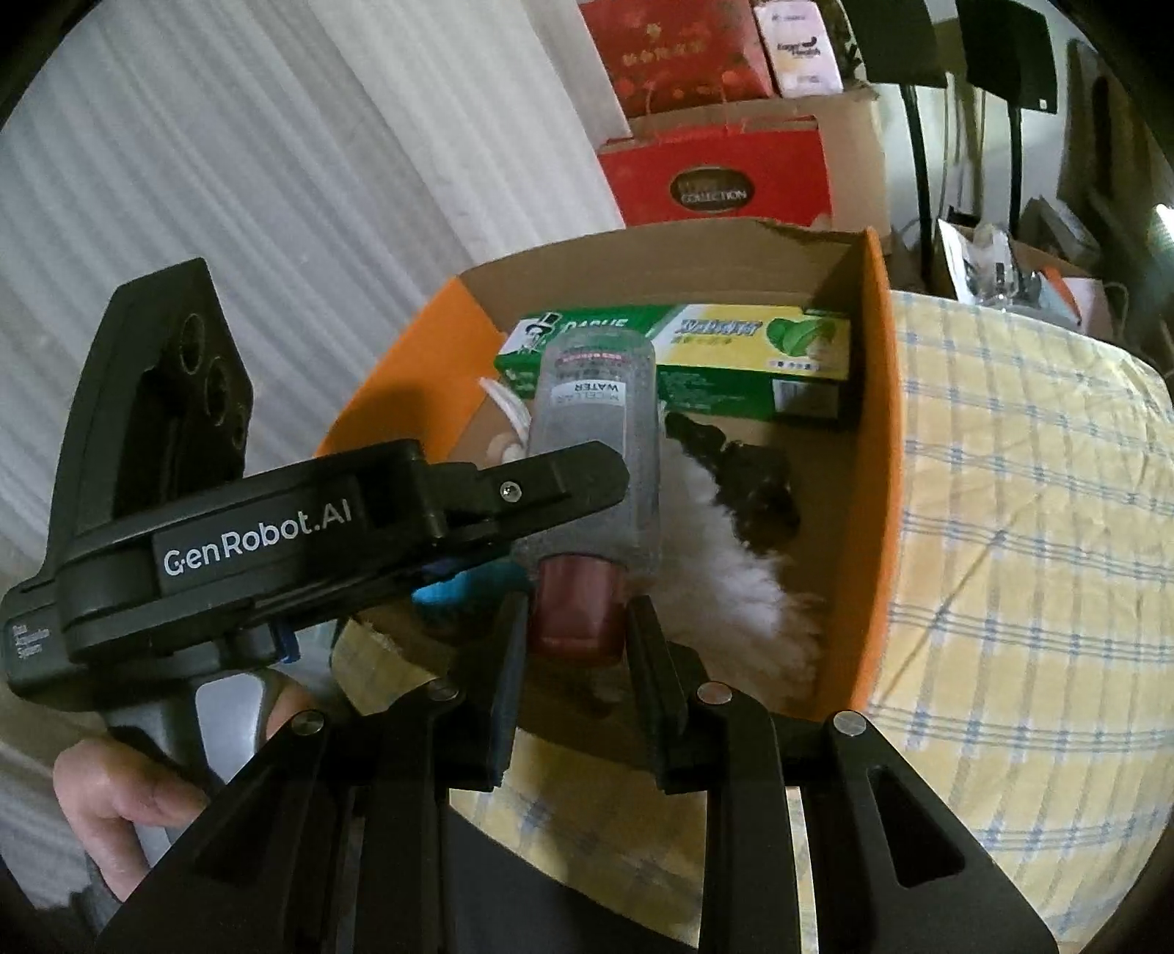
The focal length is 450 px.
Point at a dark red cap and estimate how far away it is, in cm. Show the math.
Location: (576, 605)
Edges: (573, 661), (587, 556)
Apparent size = sqrt((587 - 573)^2 + (661 - 556)^2) = 106 px
Physical size ≈ 2.6 cm
Distance from the camera = focal length * physical size / apparent size = 450 * 2.6 / 106 = 11.0 cm
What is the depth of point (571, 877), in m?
0.14
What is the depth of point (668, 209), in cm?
52.1
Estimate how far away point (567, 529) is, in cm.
11.4
